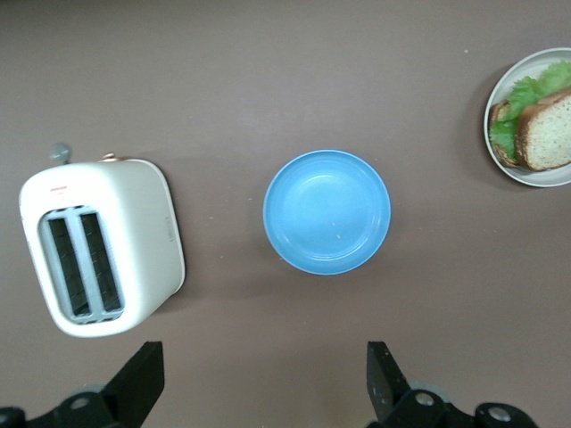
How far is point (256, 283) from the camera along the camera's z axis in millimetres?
589

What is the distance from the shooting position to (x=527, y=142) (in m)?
0.473

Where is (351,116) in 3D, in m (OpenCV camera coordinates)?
(0.099, -0.158, 0.537)

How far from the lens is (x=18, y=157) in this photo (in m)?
0.569

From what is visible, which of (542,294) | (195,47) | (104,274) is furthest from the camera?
(542,294)

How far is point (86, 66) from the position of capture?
541mm

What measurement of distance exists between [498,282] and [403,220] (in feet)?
0.632

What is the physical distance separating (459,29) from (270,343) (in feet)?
1.920

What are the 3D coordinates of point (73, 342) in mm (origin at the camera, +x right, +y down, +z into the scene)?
(-390, 227, 622)

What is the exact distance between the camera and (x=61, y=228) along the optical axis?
1.430ft

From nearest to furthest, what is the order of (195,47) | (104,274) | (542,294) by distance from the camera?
(104,274) < (195,47) < (542,294)

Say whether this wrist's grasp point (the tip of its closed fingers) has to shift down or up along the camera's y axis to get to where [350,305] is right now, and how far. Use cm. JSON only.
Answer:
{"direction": "down", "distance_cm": 8.7}

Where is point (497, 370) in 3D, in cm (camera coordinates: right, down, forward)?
(36.5, 26.7, 59.7)

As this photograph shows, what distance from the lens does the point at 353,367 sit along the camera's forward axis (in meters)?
0.608

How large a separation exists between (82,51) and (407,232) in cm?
59.1

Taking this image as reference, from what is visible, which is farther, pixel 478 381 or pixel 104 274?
pixel 478 381

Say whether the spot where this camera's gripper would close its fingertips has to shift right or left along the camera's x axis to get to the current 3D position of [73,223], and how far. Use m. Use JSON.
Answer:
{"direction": "left", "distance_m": 0.252}

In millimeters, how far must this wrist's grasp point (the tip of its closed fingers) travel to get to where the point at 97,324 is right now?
360

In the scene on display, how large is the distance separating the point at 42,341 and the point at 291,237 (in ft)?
1.629

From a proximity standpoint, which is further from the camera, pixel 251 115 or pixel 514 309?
pixel 514 309

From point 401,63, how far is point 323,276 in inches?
14.07

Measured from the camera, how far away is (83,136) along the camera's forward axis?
55.9 centimetres

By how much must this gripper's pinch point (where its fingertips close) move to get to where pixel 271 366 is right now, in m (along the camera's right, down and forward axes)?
(-0.019, 0.202, 0.449)

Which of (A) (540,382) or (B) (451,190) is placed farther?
(A) (540,382)

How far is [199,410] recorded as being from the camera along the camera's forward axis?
2.082ft

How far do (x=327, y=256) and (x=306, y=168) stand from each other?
0.484ft

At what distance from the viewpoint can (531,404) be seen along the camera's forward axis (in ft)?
1.986
